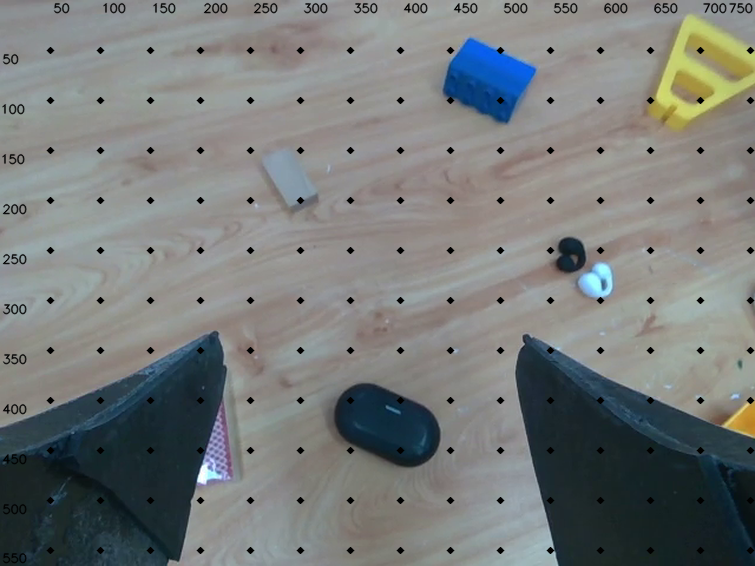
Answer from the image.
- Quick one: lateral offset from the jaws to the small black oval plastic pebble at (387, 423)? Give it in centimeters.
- 0.9 cm right
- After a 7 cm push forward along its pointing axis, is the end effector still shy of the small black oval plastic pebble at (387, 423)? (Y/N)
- N
